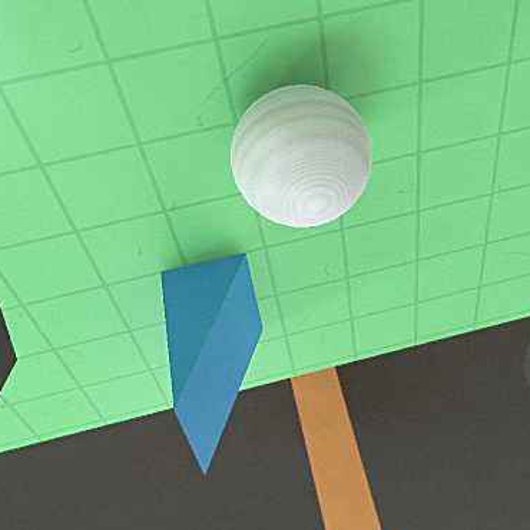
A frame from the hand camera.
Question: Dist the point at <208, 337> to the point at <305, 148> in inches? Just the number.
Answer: 3

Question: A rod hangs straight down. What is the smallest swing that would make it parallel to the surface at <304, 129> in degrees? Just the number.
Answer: 28

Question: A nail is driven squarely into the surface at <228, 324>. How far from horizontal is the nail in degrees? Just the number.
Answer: 29

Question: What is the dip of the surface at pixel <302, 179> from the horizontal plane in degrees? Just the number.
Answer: 25

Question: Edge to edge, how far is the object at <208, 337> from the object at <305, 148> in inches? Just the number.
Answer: 2

